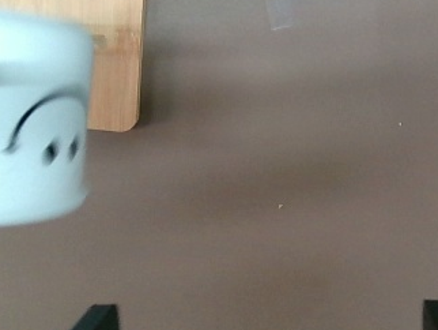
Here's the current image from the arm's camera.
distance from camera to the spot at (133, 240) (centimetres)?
approx. 55.7 cm
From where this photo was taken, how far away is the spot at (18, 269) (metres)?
approx. 0.575 m
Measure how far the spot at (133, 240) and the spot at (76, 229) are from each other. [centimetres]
approx. 5.6 cm
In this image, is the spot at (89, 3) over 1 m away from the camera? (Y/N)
N
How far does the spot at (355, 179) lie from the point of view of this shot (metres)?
approx. 0.523 m
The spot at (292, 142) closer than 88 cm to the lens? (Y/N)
Y
